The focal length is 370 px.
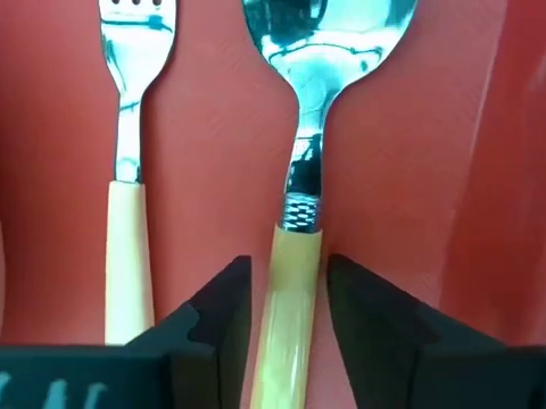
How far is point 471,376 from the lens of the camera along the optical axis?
0.047m

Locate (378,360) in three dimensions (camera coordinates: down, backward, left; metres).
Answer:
(0.031, -0.073, -0.020)

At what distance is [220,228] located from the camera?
113mm

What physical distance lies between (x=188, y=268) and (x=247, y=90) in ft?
0.193

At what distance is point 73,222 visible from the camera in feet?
0.387

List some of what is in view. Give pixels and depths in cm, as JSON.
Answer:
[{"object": "spoon", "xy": [307, 136], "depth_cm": 9.5}]

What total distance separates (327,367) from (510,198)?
0.230 feet

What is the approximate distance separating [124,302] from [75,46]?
7.7 cm

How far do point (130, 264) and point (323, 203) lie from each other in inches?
2.33

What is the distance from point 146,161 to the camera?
109mm

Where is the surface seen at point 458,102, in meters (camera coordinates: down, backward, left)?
(-0.024, -0.090, -0.044)

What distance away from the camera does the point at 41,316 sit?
129 mm

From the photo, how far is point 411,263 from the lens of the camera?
0.339ft

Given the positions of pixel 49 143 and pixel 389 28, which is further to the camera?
pixel 49 143

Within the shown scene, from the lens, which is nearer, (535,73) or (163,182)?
(535,73)

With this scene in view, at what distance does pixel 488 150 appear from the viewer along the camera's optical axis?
0.297ft

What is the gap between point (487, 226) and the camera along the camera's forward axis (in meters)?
0.094
